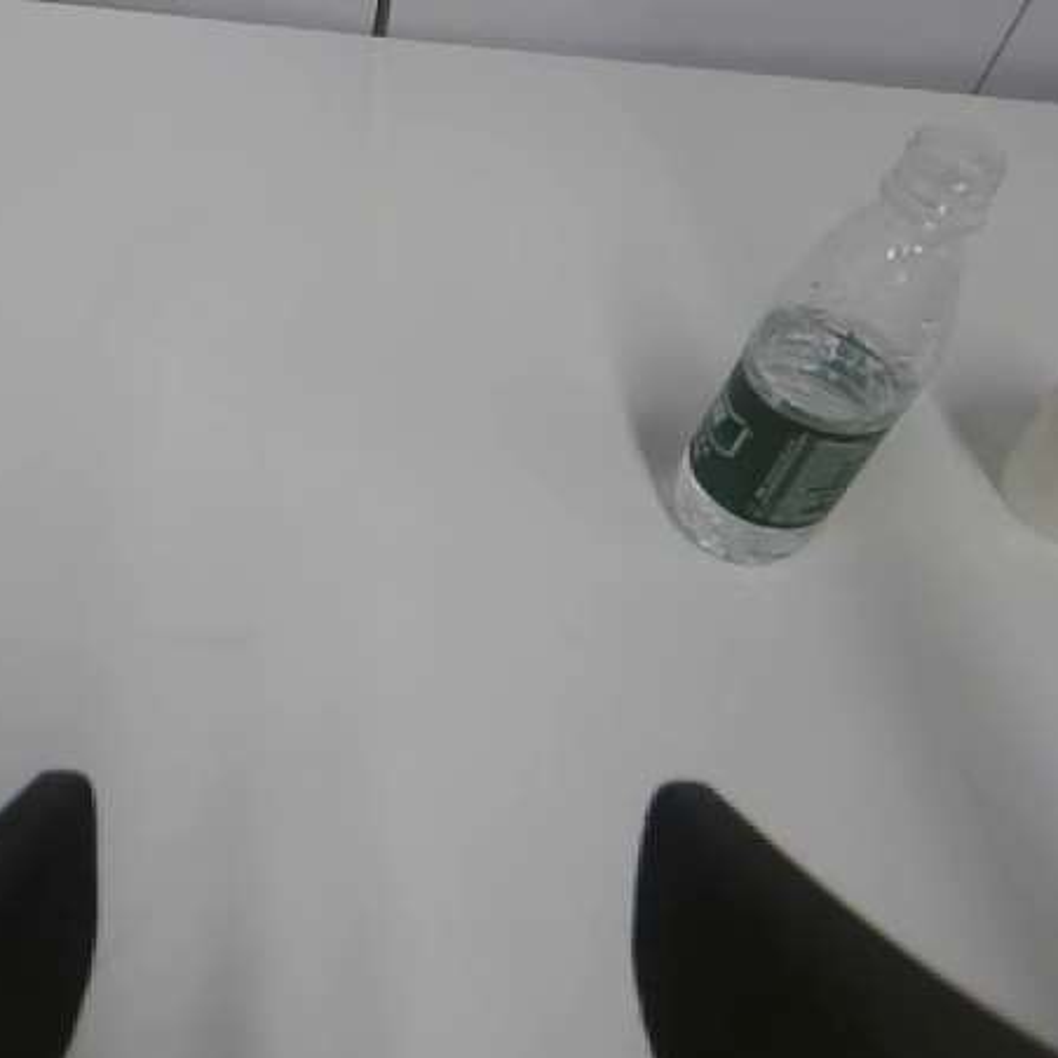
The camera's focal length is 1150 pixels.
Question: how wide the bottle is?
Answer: Around 5.3 cm.

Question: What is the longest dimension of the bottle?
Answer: Around 16.3 cm.

